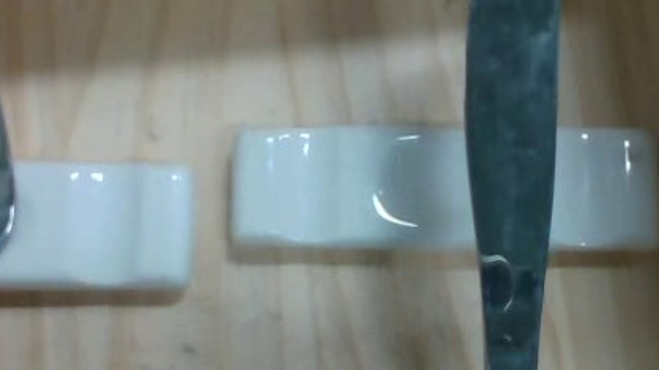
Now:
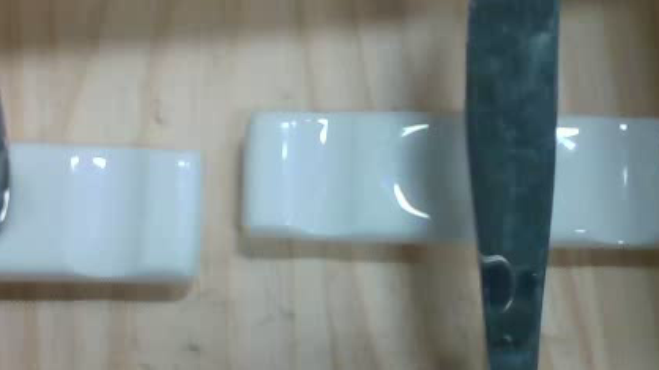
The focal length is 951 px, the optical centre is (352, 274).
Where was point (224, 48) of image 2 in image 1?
[213, 68]
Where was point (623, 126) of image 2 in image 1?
[585, 136]
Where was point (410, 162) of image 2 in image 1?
[388, 174]
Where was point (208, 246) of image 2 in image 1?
[201, 254]
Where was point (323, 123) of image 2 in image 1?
[306, 138]
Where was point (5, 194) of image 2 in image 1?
[11, 209]
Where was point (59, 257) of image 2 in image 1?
[61, 267]
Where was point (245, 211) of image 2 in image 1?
[234, 221]
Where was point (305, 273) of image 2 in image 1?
[291, 278]
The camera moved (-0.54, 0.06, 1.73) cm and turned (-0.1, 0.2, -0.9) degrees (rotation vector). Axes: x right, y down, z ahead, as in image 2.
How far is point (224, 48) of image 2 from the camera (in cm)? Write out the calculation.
In image 1: (213, 68)
Lens distortion: small
Without the rotation = (213, 68) rotated by (0.1, -0.2, 0.9) degrees = (213, 64)
Disparity in y = 64 − 48 = 16 px
Pixels from centre = 64 − 274 = -210 px
Depth = (focal length × move down − pixels from centre × move ahead) / disparity = (951 × 0.06 − (-210) × 1.73) / 16 = (57.06 − (-363.3)) / 16 = 420.36 / 16 = 26.3 cm
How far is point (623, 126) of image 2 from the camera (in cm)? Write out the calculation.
In image 1: (585, 136)
Lens distortion: small
Without the rotation = (585, 136) rotated by (0.1, -0.2, 0.9) degrees = (584, 138)
Disparity in x = 584 − 623 = -39 px
Pixels from centre = 584 − 352 = 232 px
Depth = (focal length × move right − pixels from centre × move ahead) / disparity = (951 × (-0.54) − 232 × 1.73) / (-39) = (-513.54 − 401.36) / (-39) = -914.9 / (-39) = 23.5 cm
